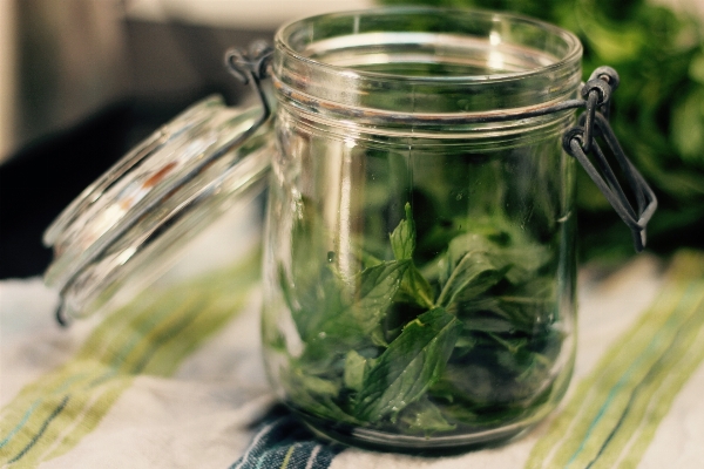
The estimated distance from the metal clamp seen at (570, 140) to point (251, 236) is 8 inches.
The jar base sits 14 inches from the camera.
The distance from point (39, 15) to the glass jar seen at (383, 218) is 8 inches.
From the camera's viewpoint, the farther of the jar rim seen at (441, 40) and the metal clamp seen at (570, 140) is the jar rim.
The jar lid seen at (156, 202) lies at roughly 14 inches from the camera.
